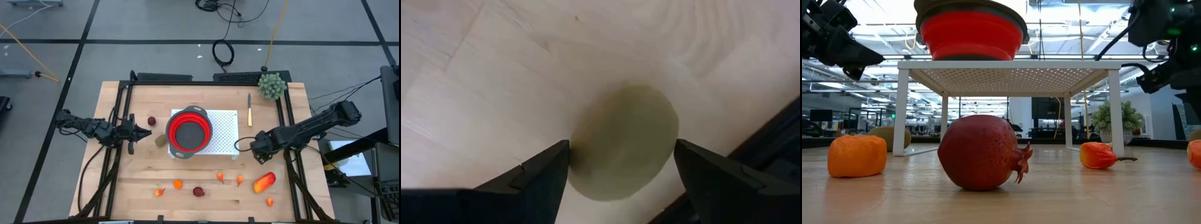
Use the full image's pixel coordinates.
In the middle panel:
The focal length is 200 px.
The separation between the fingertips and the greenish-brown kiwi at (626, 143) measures 0.4cm.
